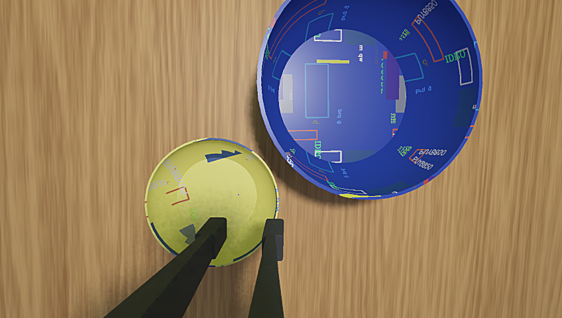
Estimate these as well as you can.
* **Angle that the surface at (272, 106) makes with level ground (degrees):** 66
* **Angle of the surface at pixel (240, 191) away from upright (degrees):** 90
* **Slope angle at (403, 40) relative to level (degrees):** 65
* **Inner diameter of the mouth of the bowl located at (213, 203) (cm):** 9
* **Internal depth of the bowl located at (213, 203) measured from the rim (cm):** 2
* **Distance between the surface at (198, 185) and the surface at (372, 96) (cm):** 16
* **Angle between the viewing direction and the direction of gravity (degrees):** 8
